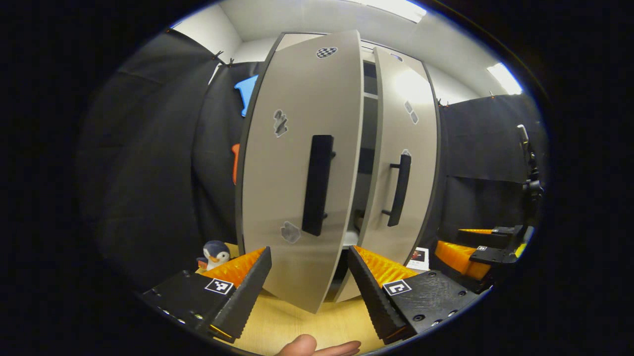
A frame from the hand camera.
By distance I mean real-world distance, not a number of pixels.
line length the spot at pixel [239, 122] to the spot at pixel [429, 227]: 1.518 m
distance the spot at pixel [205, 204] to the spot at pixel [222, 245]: 0.409 m
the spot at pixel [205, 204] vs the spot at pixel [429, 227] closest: the spot at pixel [205, 204]
